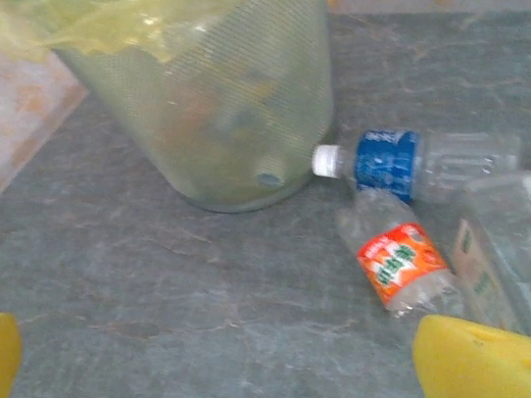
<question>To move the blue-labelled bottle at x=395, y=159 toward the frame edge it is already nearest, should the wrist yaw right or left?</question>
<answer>left</answer>
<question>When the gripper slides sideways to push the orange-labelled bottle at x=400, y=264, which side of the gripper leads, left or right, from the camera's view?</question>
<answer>right</answer>
